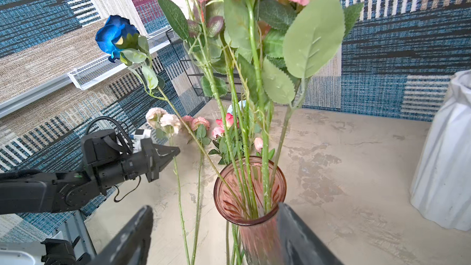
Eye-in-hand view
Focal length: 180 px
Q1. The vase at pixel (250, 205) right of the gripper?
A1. Yes.

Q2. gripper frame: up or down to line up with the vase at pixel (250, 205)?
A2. Down.

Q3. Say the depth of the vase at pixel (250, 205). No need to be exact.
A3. 10 inches.

